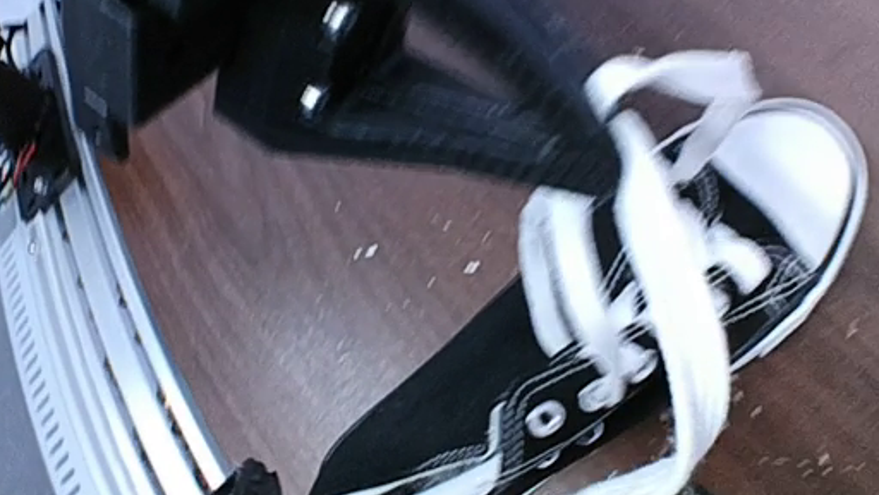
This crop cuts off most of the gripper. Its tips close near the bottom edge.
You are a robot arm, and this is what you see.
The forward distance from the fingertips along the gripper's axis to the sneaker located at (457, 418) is 0.08 metres.
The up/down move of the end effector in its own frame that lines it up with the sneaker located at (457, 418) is 0.07 metres down.
